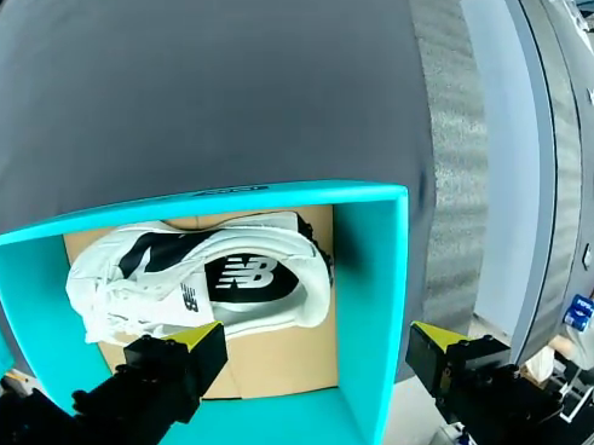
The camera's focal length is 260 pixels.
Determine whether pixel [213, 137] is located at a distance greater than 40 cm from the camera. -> Nope.
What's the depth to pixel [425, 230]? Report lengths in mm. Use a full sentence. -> From the lens, pixel [425, 230] is about 301 mm away.
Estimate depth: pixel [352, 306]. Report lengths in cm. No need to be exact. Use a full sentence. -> Looking through the camera, pixel [352, 306] is about 24 cm away.
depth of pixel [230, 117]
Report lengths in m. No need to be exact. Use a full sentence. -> The distance from the camera to pixel [230, 117] is 0.25 m.
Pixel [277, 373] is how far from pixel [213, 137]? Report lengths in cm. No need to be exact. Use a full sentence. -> The distance separating pixel [213, 137] and pixel [277, 373] is roughly 30 cm.
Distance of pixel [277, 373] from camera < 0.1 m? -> Nope.
